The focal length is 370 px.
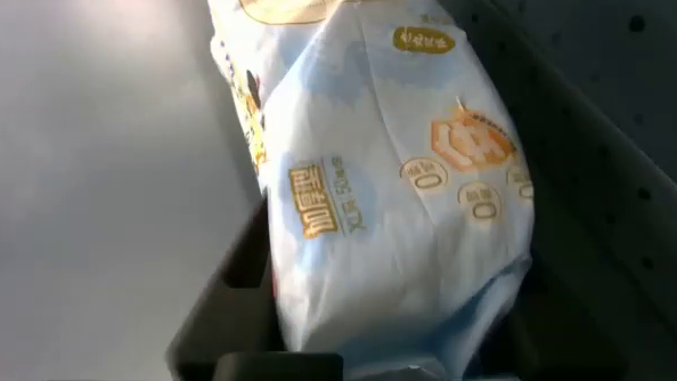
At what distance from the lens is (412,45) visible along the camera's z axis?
0.318ft

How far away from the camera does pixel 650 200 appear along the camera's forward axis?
152 mm

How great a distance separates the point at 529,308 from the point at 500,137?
0.126 ft

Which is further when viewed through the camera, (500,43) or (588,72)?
(500,43)

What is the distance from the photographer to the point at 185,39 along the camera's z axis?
0.842ft

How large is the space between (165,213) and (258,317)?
0.142m

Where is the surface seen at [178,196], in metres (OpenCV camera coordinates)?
(-0.085, 0.004, 0.201)

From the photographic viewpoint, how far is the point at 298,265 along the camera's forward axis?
7.5 centimetres

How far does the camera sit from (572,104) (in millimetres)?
172

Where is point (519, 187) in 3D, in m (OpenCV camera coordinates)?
(0.040, -0.001, 0.083)

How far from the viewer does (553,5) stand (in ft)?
0.531

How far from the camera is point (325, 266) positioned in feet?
0.238

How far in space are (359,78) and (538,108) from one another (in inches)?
5.53

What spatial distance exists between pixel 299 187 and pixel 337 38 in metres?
0.041

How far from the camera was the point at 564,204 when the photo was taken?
0.193m

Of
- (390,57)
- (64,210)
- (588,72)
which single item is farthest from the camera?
(64,210)

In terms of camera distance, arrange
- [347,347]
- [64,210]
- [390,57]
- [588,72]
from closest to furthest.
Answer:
[347,347]
[390,57]
[588,72]
[64,210]

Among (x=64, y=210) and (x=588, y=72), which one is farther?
(x=64, y=210)

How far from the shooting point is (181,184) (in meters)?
0.205

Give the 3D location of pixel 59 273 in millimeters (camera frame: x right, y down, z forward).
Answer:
(-137, 41, 185)

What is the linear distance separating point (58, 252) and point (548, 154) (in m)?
0.256

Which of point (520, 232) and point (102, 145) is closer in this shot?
point (520, 232)

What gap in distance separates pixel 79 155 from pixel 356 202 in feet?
0.676
